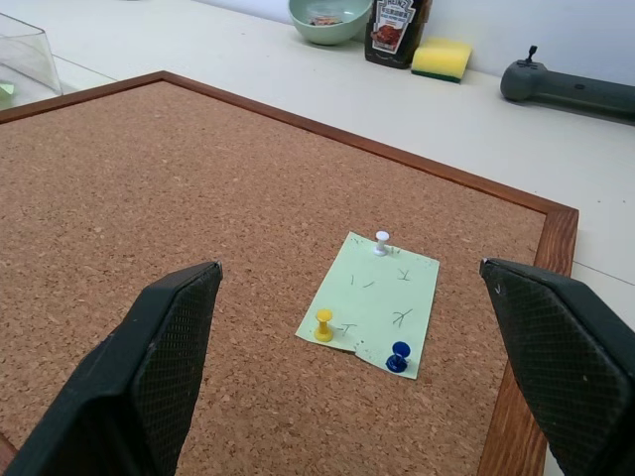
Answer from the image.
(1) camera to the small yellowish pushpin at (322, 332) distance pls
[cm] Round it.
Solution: 16 centimetres
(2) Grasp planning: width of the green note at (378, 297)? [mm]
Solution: 51 millimetres
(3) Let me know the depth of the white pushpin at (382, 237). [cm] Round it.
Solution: 20 centimetres
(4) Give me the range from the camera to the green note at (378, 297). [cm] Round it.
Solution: 18 centimetres
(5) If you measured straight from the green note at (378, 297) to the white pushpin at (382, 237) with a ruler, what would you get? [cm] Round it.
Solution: 3 centimetres
